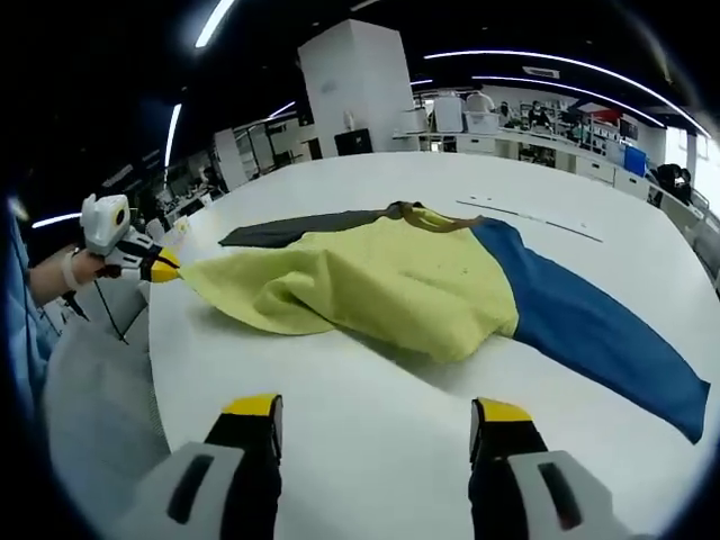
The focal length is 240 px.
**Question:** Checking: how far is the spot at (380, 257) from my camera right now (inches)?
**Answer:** 11.5 inches from the camera.

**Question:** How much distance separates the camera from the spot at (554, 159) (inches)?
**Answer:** Close to 107.5 inches.

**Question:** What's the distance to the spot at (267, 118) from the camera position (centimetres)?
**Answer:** Close to 440.6 centimetres.

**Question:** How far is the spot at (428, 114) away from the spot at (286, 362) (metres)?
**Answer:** It comes to 2.606 metres.

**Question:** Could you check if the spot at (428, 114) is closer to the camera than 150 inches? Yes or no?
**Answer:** yes

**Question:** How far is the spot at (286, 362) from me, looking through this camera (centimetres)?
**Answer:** I'd say 19.2 centimetres.

